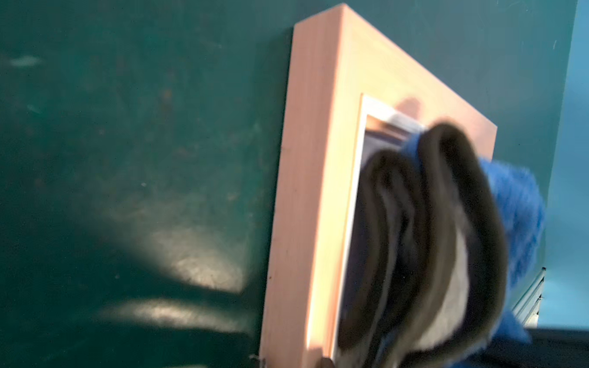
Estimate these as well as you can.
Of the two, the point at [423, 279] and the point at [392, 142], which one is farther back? Between the point at [423, 279] and the point at [392, 142], the greater distance from the camera belongs to the point at [392, 142].
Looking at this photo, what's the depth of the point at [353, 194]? The z-distance from the camera to the point at [353, 194] is 3.5 in.
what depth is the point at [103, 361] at From where the picture was taken, the point at [103, 361] is about 2.7 in away.
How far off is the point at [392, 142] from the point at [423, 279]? The direct distance between the point at [423, 279] and the point at [392, 142] works out to 1.9 in.
